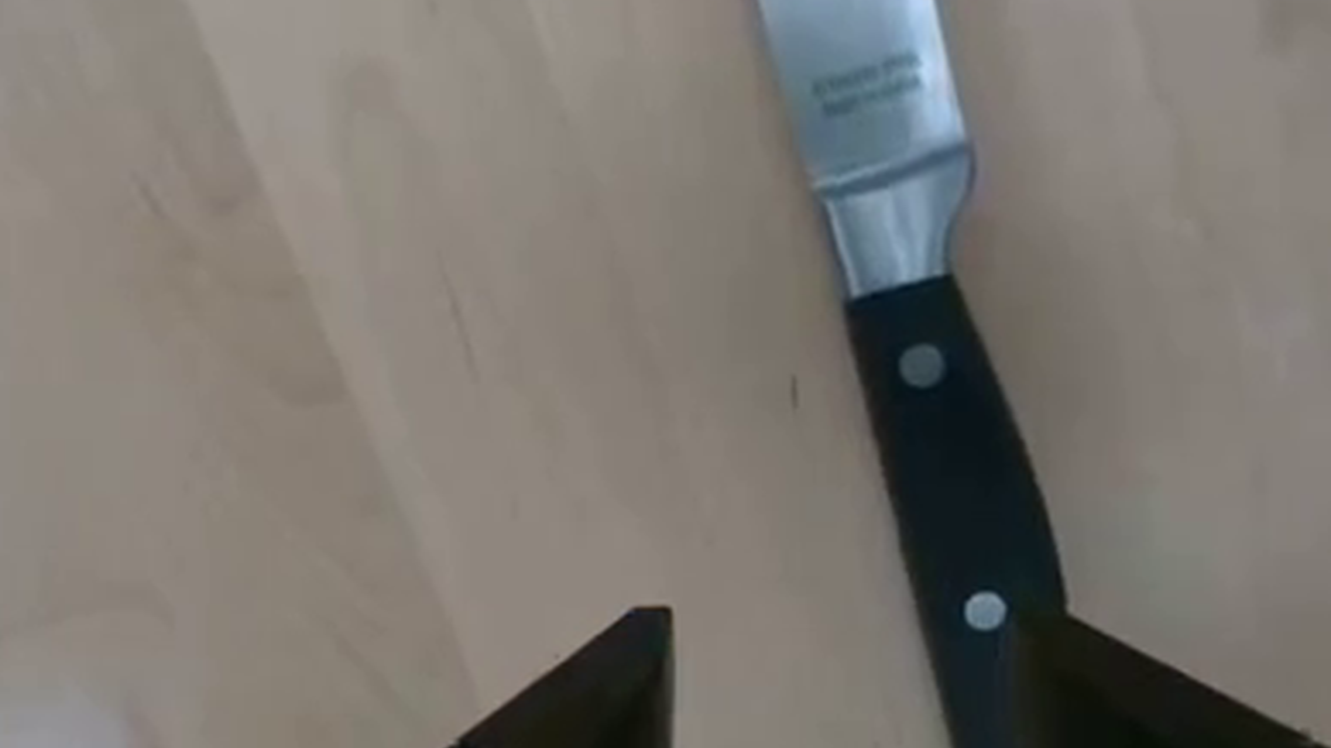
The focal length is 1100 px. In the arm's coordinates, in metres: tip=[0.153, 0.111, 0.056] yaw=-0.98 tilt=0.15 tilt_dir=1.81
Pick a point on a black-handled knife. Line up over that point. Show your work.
Black-handled knife: at (948, 488)
Going straight down, the gripper lands at: (856, 453)
Gap right in the image ≈ 0.013 m
Gap up in the image ≈ 0.000 m
Image right, in the arm's axes = (cos(yaw), sin(yaw)) = (cos(-0.98), sin(-0.98)) = (0.557, -0.830)
Image up, in the arm's axes = (-sin(yaw), cos(yaw)) = (0.830, 0.557)
Move = gap right × image right + gap up × image up = 0.013 × (0.557, -0.830) + 0.000 × (0.830, 0.557) = (0.007, -0.011) m
Target = tip + move = (0.153, 0.111) + (0.007, -0.011) = (0.160, 0.100) m
Distance to move = √(0.007² + (-0.011)²) = 0.013 m
Lined up before the move (within 0.02 m)? 0.013 < 0.02, so yes
